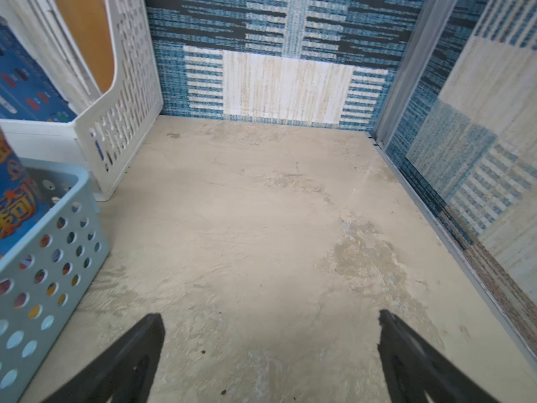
[INFO] the light blue basket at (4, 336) left-right offset from the fingertips (mm; use signs: + is right): -155
[INFO] gripper advance to level with the light blue basket (mm): 20
[INFO] the light blue basket offset above or below gripper aim (wrist camera) (mm; count down as positive): 36
